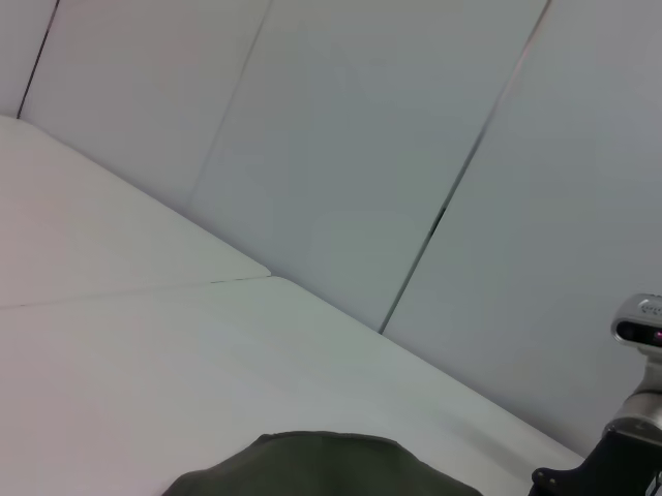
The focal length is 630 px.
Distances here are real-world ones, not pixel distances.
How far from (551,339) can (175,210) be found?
58.0 centimetres

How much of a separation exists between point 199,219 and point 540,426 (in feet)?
1.854

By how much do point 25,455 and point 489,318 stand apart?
603 millimetres

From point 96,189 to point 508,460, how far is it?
2.119ft

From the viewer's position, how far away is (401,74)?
845mm

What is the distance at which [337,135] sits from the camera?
88.3 cm

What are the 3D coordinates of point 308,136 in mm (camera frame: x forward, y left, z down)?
(898, 21, -165)

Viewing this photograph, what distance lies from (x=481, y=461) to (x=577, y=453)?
225 millimetres

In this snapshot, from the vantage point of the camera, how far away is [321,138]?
892mm

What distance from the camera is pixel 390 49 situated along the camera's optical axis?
848 millimetres

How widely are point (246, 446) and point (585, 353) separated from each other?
494 mm

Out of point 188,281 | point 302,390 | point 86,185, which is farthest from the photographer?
point 86,185

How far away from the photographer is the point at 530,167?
79.4 centimetres

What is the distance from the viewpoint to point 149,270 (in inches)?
27.74

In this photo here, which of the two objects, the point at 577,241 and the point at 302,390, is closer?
the point at 302,390

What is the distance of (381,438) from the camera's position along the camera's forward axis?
1.801 feet

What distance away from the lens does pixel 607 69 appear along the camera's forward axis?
2.483ft

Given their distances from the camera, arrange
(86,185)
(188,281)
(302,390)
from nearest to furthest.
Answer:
(302,390), (188,281), (86,185)

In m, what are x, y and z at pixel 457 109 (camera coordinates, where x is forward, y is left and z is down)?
(0.821, -0.174, -0.187)

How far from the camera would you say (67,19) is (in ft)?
3.373

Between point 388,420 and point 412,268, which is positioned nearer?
point 388,420

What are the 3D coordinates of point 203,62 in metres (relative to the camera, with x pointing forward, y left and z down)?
(0.950, 0.180, -0.285)

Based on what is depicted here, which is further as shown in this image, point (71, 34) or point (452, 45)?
point (71, 34)
